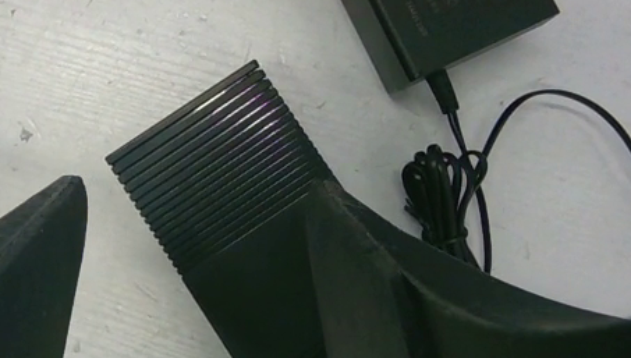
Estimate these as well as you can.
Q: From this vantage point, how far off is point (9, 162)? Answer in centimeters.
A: 23 cm
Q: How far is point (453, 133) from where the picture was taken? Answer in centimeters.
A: 25 cm
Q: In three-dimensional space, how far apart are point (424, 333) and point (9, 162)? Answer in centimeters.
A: 20 cm
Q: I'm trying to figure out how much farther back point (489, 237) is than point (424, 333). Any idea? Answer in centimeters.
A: 17 cm
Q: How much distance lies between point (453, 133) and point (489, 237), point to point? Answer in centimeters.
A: 4 cm
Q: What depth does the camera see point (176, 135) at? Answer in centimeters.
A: 21 cm
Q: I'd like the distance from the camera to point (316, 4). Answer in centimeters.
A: 24 cm
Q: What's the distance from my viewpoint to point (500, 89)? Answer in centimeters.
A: 25 cm
